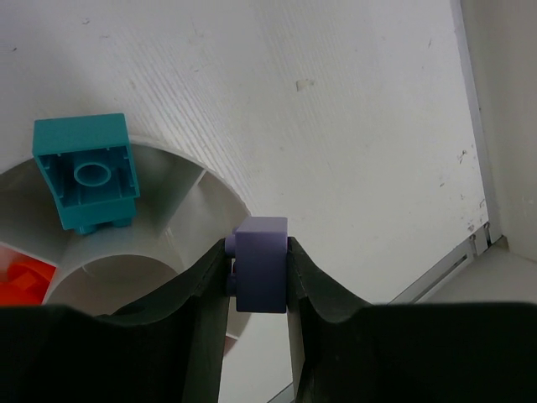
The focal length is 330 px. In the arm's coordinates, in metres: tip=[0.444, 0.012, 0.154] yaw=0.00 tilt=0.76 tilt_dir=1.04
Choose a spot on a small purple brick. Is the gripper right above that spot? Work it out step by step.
Small purple brick: at (260, 267)
Going straight down, the gripper lands at: (195, 194)
Error right in the picture ≈ -0.010 m (as if seen from straight overhead; perspective puts the point's pixel right of the landing spot)
Error up in the picture ≈ 0.002 m
Picture right, in the arm's axes = (cos(yaw), sin(yaw)) = (cos(0.00), sin(0.00)) = (1.000, 0.000)
Picture up, in the arm's axes = (-sin(yaw), cos(yaw)) = (0.000, 1.000)
Move = error right · picture right + error up · picture up = -0.010 · (1.000, 0.000) + 0.002 · (0.000, 1.000) = (-0.010, 0.002) m
Goal = tip + move = (0.444, 0.012) + (-0.010, 0.002) = (0.434, 0.014) m
Length of the move = √((-0.010)² + 0.002²) = 0.010 m
Lined up (within 0.02 m)? 0.010 < 0.02, so yes
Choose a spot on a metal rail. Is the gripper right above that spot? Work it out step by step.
Metal rail: at (470, 243)
Going straight down, the gripper lands at: (195, 194)
Error right in the picture ≈ 0.369 m
Error up in the picture ≈ -0.110 m
Picture right, in the arm's axes = (cos(yaw), sin(yaw)) = (cos(0.00), sin(0.00)) = (1.000, 0.000)
Picture up, in the arm's axes = (-sin(yaw), cos(yaw)) = (0.000, 1.000)
Move = error right · picture right + error up · picture up = 0.369 · (1.000, 0.000) + (-0.110) · (0.000, 1.000) = (0.369, -0.110) m
Goal = tip + move = (0.444, 0.012) + (0.369, -0.110) = (0.813, -0.098) m
Length of the move = √(0.369² + (-0.110)²) = 0.385 m
Lined up (within 0.02 m)? 0.385 ≥ 0.02, so no
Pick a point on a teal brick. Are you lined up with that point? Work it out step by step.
Teal brick: at (87, 170)
Going straight down, the gripper lands at: (195, 194)
Error right in the picture ≈ -0.065 m
Error up in the picture ≈ 0.037 m
Picture right, in the arm's axes = (cos(yaw), sin(yaw)) = (cos(0.00), sin(0.00)) = (1.000, 0.000)
Picture up, in the arm's axes = (-sin(yaw), cos(yaw)) = (0.000, 1.000)
Move = error right · picture right + error up · picture up = -0.065 · (1.000, 0.000) + 0.037 · (0.000, 1.000) = (-0.065, 0.037) m
Goal = tip + move = (0.444, 0.012) + (-0.065, 0.037) = (0.379, 0.049) m
Length of the move = √((-0.065)² + 0.037²) = 0.075 m
Lined up (within 0.02 m)? 0.075 ≥ 0.02, so no
